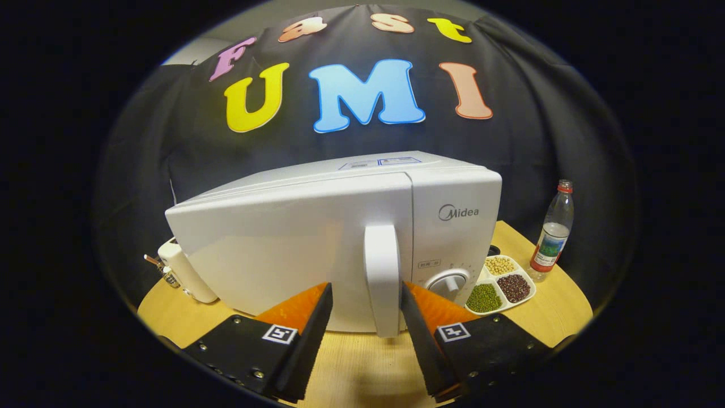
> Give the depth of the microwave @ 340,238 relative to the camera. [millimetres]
123
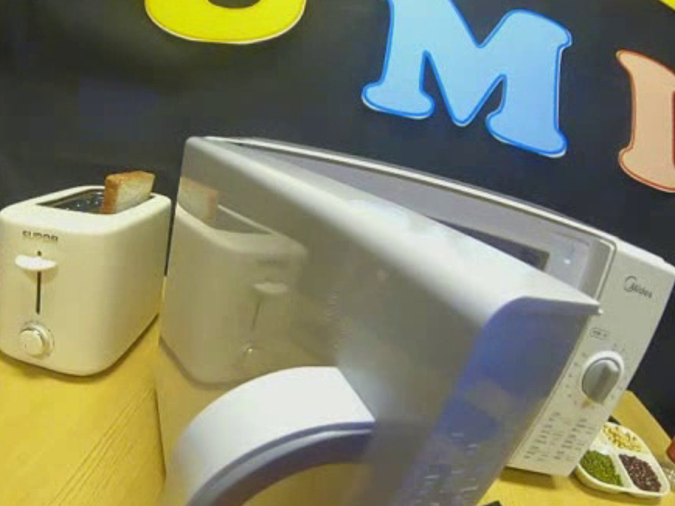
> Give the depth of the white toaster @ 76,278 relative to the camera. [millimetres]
372
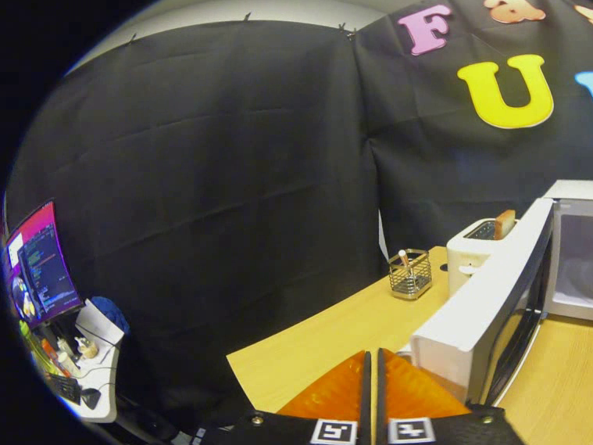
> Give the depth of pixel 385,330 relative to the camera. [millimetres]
443
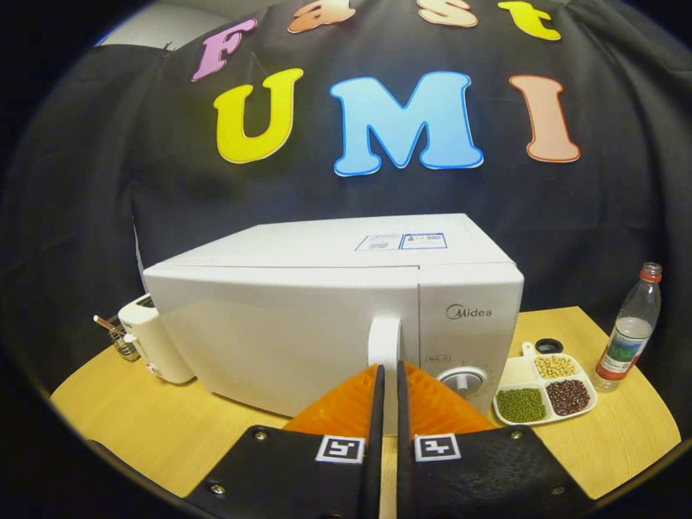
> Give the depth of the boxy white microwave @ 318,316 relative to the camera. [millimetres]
186
